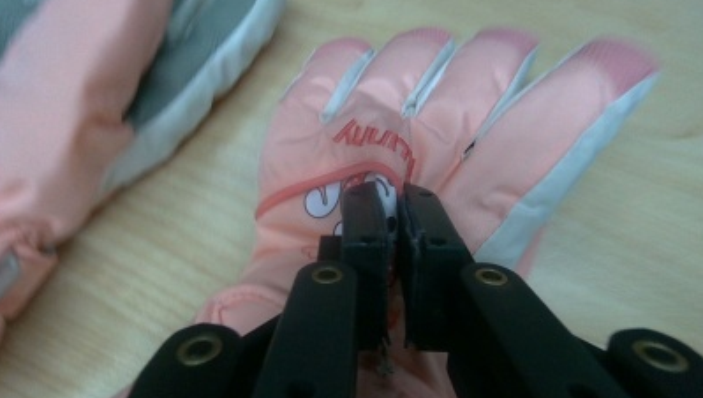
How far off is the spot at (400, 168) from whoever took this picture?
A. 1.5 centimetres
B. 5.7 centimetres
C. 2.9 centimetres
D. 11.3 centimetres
D
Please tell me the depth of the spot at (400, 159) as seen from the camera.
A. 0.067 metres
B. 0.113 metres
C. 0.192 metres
B
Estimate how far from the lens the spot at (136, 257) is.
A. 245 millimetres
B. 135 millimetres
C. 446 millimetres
B
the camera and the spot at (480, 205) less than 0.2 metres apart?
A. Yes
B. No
A
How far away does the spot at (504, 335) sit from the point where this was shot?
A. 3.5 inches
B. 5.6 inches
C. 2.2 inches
C
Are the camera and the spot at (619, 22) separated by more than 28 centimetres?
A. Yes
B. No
B
